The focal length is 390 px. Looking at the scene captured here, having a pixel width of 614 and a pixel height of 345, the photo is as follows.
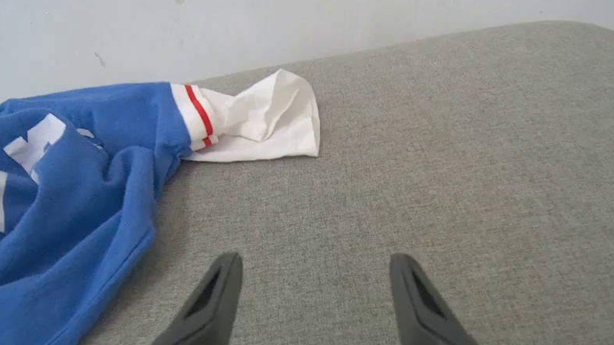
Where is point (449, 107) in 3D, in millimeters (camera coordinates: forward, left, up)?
(275, -99, 45)

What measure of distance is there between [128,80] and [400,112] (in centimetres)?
40.2

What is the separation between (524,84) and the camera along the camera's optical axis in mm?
290

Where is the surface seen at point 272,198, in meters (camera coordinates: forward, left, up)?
(0.225, 0.020, -0.016)

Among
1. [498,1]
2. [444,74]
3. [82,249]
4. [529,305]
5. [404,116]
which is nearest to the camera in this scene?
[529,305]

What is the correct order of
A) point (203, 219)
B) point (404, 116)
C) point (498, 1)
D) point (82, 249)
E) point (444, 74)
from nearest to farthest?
1. point (82, 249)
2. point (203, 219)
3. point (404, 116)
4. point (444, 74)
5. point (498, 1)

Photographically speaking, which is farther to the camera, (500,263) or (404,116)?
(404,116)

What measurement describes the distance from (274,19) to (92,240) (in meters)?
0.376

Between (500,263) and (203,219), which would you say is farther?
(203,219)

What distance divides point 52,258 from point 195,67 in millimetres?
379

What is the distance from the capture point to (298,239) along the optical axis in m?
0.199

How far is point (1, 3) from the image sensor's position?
1.521 feet

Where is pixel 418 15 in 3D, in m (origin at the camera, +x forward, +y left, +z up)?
(0.492, -0.135, 0.191)

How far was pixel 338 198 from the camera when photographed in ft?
0.715

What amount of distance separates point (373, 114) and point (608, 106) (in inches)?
6.21

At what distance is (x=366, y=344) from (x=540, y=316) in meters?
0.073

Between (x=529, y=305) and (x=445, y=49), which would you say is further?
(x=445, y=49)

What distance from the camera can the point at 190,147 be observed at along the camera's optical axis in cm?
25.3

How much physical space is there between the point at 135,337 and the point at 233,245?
62 mm

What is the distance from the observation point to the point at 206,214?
22.2 centimetres

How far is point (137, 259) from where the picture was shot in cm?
18.5

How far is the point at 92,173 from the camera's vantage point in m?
0.207

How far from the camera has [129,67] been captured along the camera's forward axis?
0.521 m
